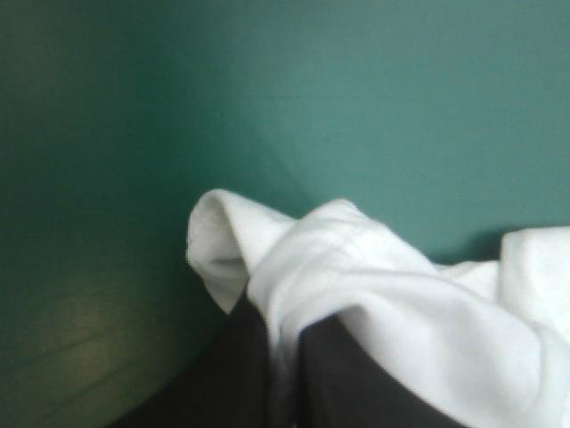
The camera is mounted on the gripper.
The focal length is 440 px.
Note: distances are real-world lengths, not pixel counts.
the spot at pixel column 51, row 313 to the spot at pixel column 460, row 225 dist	16.2 centimetres.
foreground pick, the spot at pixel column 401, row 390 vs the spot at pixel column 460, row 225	The spot at pixel column 401, row 390.
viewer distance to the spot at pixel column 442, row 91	17.6 centimetres.
